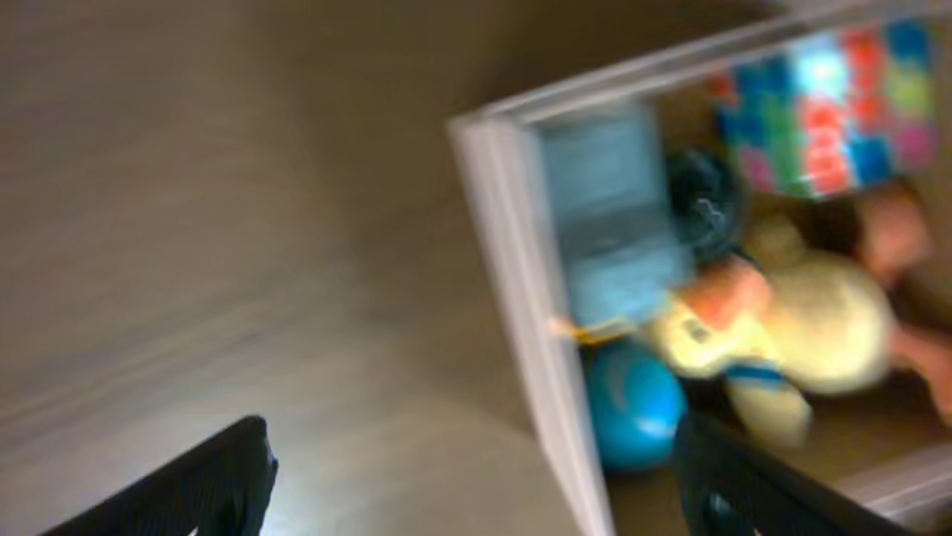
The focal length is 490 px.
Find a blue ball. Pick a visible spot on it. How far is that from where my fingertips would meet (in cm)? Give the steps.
Where the fingertips would meet: at (472, 440), depth ≈ 9.5 cm
Blue ball: at (635, 396), depth ≈ 22.5 cm
Ahead = object depth - fingertip depth = 22.5 - 9.5 = 13.0 cm
Right of the fingertips ≈ 7.5 cm
Down from the fingertips ≈ 2.6 cm
Straight-line distance = √(ahead² + right² + down²) = √(13.0² + 7.5² + 2.6²) = 15.2 cm
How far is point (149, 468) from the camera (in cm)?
25.0
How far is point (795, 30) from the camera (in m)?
0.187
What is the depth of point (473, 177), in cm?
23.8
